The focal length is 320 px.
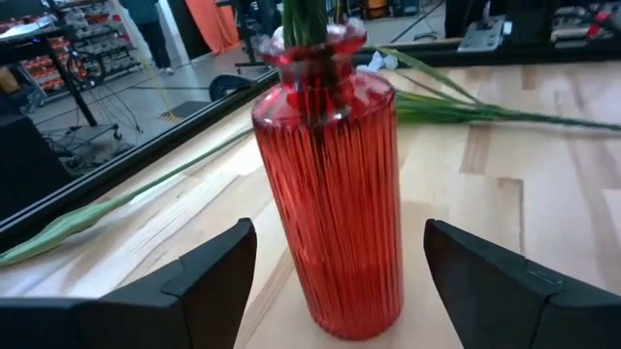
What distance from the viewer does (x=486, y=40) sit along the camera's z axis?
1.502 feet

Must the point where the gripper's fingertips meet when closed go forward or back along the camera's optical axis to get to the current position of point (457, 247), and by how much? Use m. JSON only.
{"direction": "back", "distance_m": 0.024}

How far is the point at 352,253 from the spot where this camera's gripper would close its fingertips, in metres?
0.013

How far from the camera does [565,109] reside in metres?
0.301

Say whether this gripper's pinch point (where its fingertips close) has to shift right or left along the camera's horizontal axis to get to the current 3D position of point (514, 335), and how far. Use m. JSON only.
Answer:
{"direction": "right", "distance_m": 0.032}

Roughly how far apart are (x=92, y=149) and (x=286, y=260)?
317.0 cm

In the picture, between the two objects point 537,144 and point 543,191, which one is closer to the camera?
point 543,191

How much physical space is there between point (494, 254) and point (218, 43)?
18.816ft

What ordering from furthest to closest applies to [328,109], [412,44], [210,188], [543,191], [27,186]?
[27,186] > [412,44] > [210,188] > [543,191] > [328,109]

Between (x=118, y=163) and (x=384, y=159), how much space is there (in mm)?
322

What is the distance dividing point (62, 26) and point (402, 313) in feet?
10.431

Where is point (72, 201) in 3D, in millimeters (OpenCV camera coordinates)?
(-228, 23, 294)

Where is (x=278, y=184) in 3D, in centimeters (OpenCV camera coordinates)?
(-1.2, 0.3, 11.0)

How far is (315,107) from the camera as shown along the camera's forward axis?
0.094 m

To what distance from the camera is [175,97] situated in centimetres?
370.0

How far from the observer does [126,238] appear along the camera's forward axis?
247mm

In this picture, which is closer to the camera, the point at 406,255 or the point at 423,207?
the point at 406,255

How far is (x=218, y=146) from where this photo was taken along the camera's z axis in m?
0.353

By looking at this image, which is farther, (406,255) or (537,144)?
(537,144)

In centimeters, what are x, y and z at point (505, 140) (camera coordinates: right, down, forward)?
(16.7, -3.3, 27.2)

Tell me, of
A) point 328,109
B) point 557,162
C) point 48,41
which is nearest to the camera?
point 328,109

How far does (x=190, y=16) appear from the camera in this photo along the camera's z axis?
4.902 meters

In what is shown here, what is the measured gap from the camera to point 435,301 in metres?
0.158

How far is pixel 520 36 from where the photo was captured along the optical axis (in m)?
0.417

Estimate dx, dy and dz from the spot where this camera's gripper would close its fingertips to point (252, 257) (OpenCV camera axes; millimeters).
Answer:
(-29, 6, -10)

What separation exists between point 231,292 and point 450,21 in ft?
2.639
